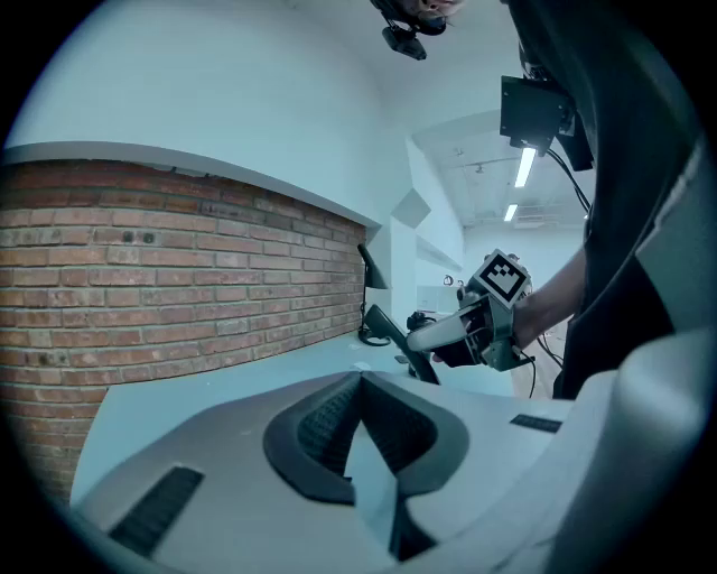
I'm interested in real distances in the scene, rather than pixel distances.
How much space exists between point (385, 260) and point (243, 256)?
758mm

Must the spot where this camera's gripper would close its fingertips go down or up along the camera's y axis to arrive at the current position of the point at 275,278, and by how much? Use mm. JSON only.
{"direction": "up", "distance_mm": 81}

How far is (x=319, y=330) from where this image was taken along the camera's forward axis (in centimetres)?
82.4

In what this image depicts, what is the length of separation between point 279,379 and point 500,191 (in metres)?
4.96

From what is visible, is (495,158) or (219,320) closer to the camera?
(219,320)

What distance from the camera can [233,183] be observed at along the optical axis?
1.582ft

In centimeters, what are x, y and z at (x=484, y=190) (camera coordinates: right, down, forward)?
(282.8, -216.5, 301.8)

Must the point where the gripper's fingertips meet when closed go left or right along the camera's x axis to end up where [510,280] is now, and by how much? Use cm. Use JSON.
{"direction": "right", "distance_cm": 18.4}

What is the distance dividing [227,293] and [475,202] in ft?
16.88

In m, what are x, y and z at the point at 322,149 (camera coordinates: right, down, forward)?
(-0.167, -0.609, 0.629)

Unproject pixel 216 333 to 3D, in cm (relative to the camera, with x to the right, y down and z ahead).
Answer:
(-48.7, 16.4, 46.6)

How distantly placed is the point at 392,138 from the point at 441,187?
2.35 m

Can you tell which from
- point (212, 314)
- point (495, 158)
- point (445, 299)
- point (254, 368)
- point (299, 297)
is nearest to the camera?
point (212, 314)

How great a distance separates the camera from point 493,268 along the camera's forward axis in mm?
186

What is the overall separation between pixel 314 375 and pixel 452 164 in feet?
11.52

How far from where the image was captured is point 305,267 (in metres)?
0.76

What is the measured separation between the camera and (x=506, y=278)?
17.6 cm

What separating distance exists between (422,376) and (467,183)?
13.454ft

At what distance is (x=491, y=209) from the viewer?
3.85m

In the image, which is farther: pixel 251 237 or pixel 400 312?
pixel 400 312

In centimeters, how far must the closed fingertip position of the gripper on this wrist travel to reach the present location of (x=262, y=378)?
52.7

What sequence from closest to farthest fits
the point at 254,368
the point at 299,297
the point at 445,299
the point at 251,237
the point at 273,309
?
the point at 254,368, the point at 251,237, the point at 273,309, the point at 299,297, the point at 445,299

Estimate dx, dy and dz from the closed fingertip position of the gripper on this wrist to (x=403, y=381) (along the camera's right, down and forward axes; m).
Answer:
(0.019, 0.004, -0.018)

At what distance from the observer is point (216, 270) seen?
471mm

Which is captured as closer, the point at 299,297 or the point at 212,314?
the point at 212,314

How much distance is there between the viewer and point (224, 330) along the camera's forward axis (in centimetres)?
48.8

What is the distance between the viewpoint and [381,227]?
1.03 meters
